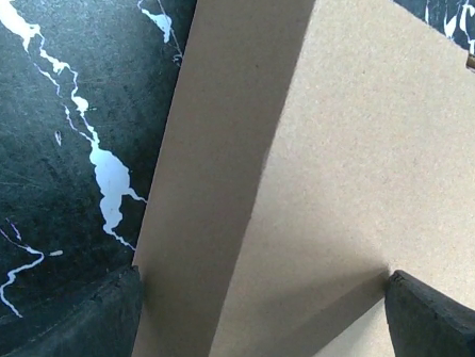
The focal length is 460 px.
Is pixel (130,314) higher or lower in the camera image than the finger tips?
Lower
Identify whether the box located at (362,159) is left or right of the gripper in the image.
Right
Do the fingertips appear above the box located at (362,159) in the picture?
No
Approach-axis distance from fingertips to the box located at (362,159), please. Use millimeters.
About 10 mm
